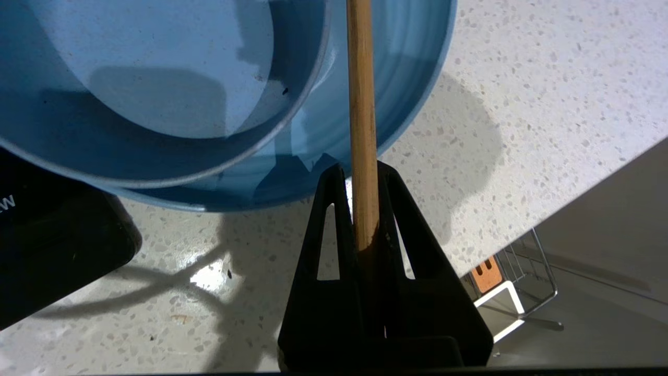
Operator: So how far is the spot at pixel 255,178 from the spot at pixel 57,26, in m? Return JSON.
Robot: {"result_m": 0.109}
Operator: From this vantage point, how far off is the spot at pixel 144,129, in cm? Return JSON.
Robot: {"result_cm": 15.8}
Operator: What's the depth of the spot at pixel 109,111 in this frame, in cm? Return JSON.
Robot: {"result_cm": 15.6}
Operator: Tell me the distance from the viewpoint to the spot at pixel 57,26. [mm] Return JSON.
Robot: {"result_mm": 149}
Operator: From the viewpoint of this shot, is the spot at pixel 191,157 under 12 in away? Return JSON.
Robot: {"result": true}
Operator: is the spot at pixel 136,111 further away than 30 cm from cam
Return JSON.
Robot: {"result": false}
